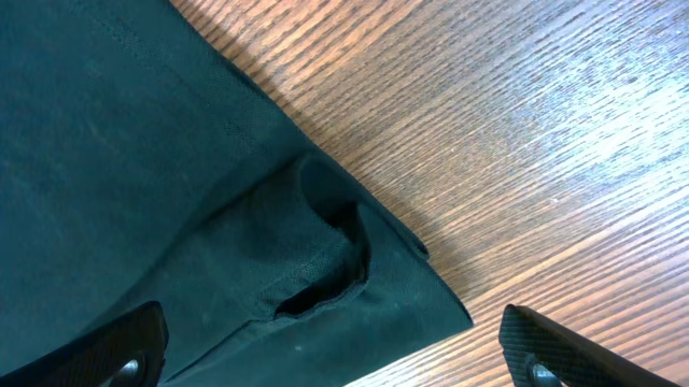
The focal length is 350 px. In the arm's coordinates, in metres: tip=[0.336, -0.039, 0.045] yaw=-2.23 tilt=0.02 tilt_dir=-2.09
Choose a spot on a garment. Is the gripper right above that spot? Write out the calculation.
Garment: pixel (178, 203)
Spot straight below the gripper: (339, 234)
Gap right in the image ≈ -0.066 m
Gap up in the image ≈ 0.007 m
Image right, in the arm's axes = (cos(yaw), sin(yaw)) = (cos(-2.23), sin(-2.23)) = (-0.612, -0.790)
Image up, in the arm's axes = (-sin(yaw), cos(yaw)) = (0.790, -0.612)
Move = gap right × image right + gap up × image up = -0.066 × (-0.612, -0.790) + 0.007 × (0.790, -0.612) = (0.046, 0.048) m
Goal = tip + move = (0.336, -0.039) + (0.046, 0.048) = (0.382, 0.009) m
Length of the move = √(0.046² + 0.048²) = 0.066 m
Lined up (within 0.02 m)? 0.066 ≥ 0.02, so no
